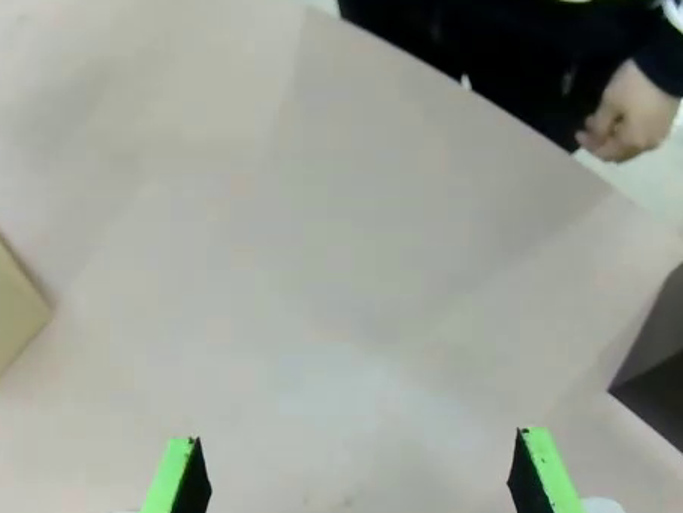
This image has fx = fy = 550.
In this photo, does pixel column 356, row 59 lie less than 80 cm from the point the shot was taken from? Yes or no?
yes

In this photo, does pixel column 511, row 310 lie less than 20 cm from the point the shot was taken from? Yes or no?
no

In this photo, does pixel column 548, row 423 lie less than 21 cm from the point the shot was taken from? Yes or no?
no

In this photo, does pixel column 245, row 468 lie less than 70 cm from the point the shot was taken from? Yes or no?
yes

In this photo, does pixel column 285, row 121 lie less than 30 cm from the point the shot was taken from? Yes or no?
no

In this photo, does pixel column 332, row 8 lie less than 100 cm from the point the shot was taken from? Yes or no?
no

